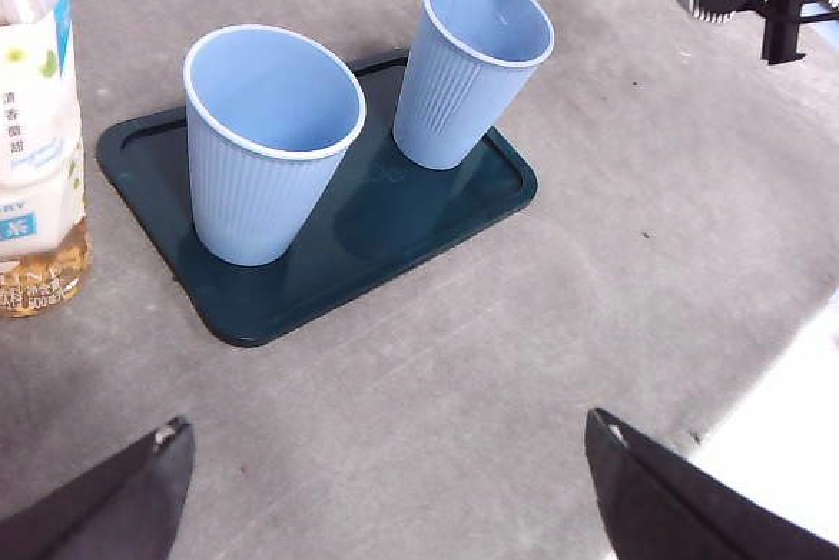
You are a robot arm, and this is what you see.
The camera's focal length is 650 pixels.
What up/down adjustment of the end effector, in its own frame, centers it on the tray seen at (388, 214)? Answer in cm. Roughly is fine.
4 down
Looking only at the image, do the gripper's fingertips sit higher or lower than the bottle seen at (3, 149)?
Lower.
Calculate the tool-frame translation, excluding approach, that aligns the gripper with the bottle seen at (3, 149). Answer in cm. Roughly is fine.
14 to the left, 3 up
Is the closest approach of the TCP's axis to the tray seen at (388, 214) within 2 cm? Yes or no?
No.
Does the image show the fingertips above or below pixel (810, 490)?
Above.
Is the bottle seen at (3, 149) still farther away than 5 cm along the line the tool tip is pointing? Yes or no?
Yes.
